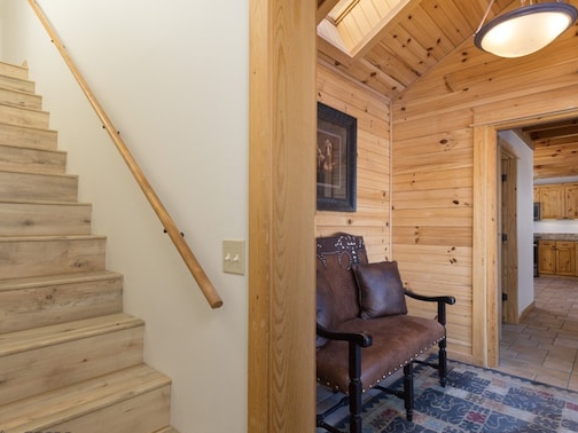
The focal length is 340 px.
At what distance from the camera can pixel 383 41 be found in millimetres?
2912

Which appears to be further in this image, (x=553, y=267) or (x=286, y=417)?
(x=553, y=267)

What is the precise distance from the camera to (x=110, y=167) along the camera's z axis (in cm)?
207

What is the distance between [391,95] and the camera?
361 cm

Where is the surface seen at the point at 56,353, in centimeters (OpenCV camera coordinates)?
(-99, 59, 147)

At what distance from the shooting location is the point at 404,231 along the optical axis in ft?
11.7

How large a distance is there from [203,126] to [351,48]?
6.40 ft

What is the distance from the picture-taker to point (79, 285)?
179 centimetres

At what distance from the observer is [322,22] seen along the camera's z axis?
263 cm

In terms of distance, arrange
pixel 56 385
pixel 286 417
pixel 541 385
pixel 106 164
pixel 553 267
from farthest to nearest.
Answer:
pixel 553 267 > pixel 541 385 > pixel 106 164 > pixel 56 385 > pixel 286 417

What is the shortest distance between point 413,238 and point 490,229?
28.2 inches

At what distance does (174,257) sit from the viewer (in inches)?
60.5

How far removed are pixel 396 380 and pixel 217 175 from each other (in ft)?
7.98

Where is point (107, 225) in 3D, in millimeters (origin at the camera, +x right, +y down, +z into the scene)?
(-1096, 55, 2099)

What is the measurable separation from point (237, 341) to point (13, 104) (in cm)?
299

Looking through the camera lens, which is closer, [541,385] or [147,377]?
[147,377]

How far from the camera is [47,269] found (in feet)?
6.26

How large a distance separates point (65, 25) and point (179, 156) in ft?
6.81

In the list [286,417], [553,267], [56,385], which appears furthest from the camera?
[553,267]

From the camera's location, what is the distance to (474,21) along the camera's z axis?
306cm

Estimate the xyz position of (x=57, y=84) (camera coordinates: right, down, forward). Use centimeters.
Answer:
(-182, -104, 280)

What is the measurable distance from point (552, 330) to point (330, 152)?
3.56m

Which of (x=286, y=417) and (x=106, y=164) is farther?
(x=106, y=164)
